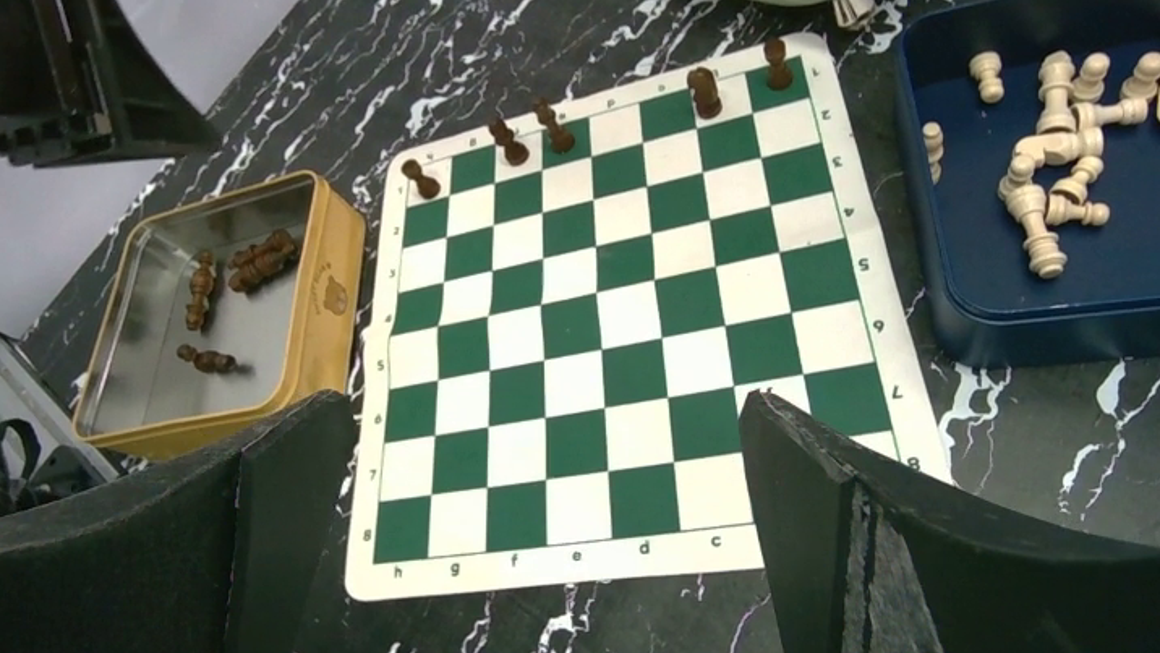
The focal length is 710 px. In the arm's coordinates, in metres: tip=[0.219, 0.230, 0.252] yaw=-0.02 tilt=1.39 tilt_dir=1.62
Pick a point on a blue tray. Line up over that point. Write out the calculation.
Blue tray: pixel (1065, 326)
Where the gripper would land: (736, 576)
Offset right in the picture ≈ 0.159 m
Offset up in the picture ≈ 0.084 m
Picture right, in the arm's axes = (cos(yaw), sin(yaw)) = (cos(-0.02), sin(-0.02)) = (1.000, -0.020)
Picture up, in the arm's axes = (-sin(yaw), cos(yaw)) = (0.020, 1.000)
Move = offset right × picture right + offset up × picture up = 0.159 × (1.000, -0.020) + 0.084 × (0.020, 1.000) = (0.161, 0.081) m
Goal = tip + move = (0.219, 0.230) + (0.161, 0.081) = (0.380, 0.311) m
Distance to move = √(0.161² + 0.081²) = 0.180 m
Lined up already (within 0.02 m)? 0.180 ≥ 0.02, so no
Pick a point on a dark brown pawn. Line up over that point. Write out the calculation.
Dark brown pawn: pixel (699, 78)
Where the gripper would land: (736, 576)
Offset right in the picture ≈ 0.020 m, after correcting for the viewing angle (in raw pixels, the point is left of the landing spot)
Offset up in the picture ≈ 0.289 m
Picture right, in the arm's axes = (cos(yaw), sin(yaw)) = (cos(-0.02), sin(-0.02)) = (1.000, -0.020)
Picture up, in the arm's axes = (-sin(yaw), cos(yaw)) = (0.020, 1.000)
Move = offset right × picture right + offset up × picture up = 0.020 × (1.000, -0.020) + 0.289 × (0.020, 1.000) = (0.026, 0.289) m
Goal = tip + move = (0.219, 0.230) + (0.026, 0.289) = (0.245, 0.519) m
Distance to move = √(0.026² + 0.289²) = 0.290 m
Lined up already (within 0.02 m)? 0.290 ≥ 0.02, so no
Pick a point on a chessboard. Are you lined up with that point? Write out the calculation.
Chessboard: pixel (640, 276)
Where the gripper would land: (736, 576)
Offset right in the picture ≈ -0.036 m
Offset up in the picture ≈ 0.177 m
Picture right, in the arm's axes = (cos(yaw), sin(yaw)) = (cos(-0.02), sin(-0.02)) = (1.000, -0.020)
Picture up, in the arm's axes = (-sin(yaw), cos(yaw)) = (0.020, 1.000)
Move = offset right × picture right + offset up × picture up = -0.036 × (1.000, -0.020) + 0.177 × (0.020, 1.000) = (-0.032, 0.178) m
Goal = tip + move = (0.219, 0.230) + (-0.032, 0.178) = (0.187, 0.408) m
Distance to move = √((-0.032)² + 0.178²) = 0.181 m
Lined up (within 0.02 m)? 0.181 ≥ 0.02, so no
